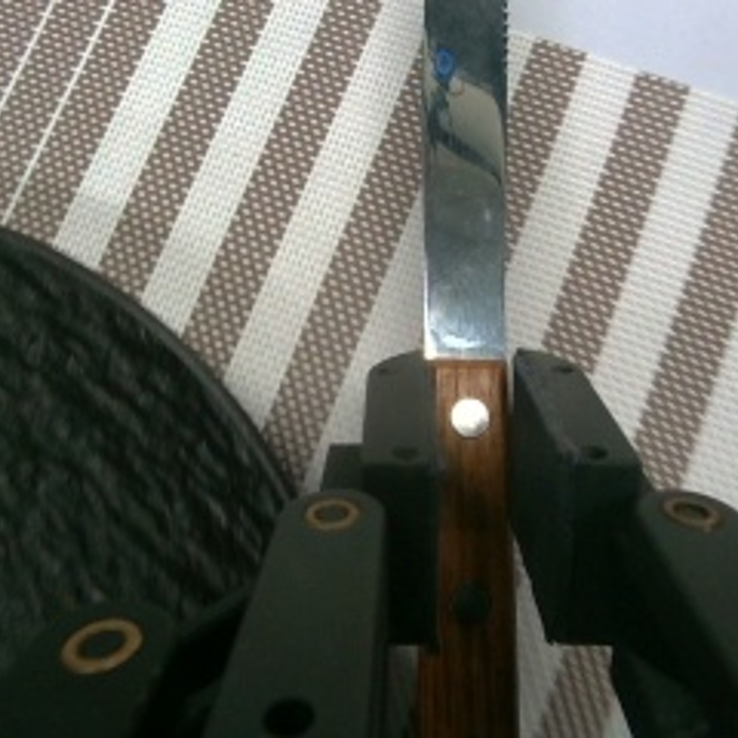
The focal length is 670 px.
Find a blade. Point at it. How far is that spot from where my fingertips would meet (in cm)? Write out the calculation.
Where the fingertips would meet: pixel (460, 419), depth ≈ 11.2 cm
Blade: pixel (465, 44), depth ≈ 9.9 cm
Forward = object depth − fingertip depth = 9.9 − 11.2 = -1.3 cm
Right of the fingertips ≈ 0.0 cm
Down from the fingertips ≈ -5.7 cm
Straight-line distance = √(forward² + right² + down²) = √((-1.3)² + 0.0² + (-5.7)²) = 5.8 cm
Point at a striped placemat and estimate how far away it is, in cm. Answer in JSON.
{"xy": [179, 133], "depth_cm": 14.1}
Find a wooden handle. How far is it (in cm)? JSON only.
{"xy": [468, 668], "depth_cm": 8.8}
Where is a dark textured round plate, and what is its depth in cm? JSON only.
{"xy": [16, 468], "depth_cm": 11.7}
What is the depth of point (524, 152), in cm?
13.8
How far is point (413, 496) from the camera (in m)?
0.08
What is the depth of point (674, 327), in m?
0.13
